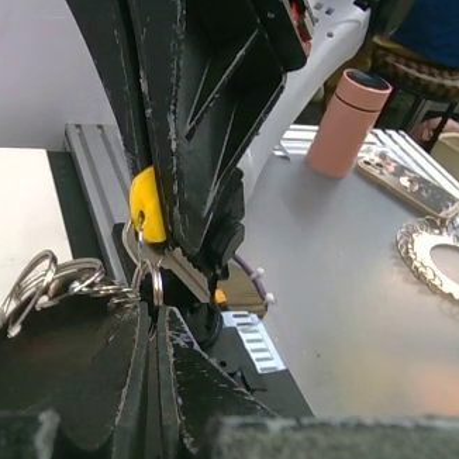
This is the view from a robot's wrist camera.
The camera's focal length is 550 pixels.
If you rotated this photo by 180 degrees, would the yellow tag @ column 147, row 217 be the lower of the two, compared with the pale pink cylindrical tumbler @ column 362, row 92? Answer: no
Discarding the one that sits higher in the picture, which of the yellow tag @ column 147, row 217 or the pale pink cylindrical tumbler @ column 362, row 92 is kept? Answer: the yellow tag
A point one quarter of the way from the yellow tag @ column 147, row 217 toward the pale pink cylindrical tumbler @ column 362, row 92 lies on which side of the yellow tag @ column 147, row 217, left or right? Answer: right
With equal real widths, which would appear narrower in the image: the pale pink cylindrical tumbler @ column 362, row 92 or the yellow tag @ column 147, row 217? Answer: the pale pink cylindrical tumbler
